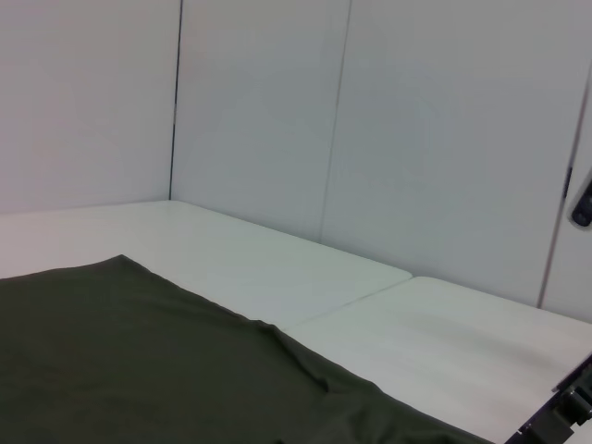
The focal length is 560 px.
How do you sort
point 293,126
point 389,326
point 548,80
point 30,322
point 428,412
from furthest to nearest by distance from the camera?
1. point 293,126
2. point 548,80
3. point 389,326
4. point 30,322
5. point 428,412

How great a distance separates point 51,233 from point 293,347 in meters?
0.497

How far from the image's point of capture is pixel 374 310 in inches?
28.59

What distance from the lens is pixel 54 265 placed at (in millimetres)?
741

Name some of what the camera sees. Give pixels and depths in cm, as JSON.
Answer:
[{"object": "shirt", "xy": [138, 362], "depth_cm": 51.3}]

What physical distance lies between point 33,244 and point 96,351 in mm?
351

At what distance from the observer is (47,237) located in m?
0.853

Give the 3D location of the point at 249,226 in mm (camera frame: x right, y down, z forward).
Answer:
(-79, 1, 1089)

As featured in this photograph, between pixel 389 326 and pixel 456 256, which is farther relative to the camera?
pixel 456 256

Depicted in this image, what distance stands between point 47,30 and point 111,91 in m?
0.156

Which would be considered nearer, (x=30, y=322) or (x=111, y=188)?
(x=30, y=322)

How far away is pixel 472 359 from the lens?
61.4 centimetres

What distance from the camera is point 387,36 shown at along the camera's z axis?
0.906 metres

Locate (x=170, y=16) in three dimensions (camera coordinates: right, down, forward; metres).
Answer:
(-0.238, -0.418, 1.131)

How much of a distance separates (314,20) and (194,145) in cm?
36.6

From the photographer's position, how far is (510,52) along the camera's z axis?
31.43 inches

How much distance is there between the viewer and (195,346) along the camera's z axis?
55.6cm

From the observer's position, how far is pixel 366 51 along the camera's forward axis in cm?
93.2
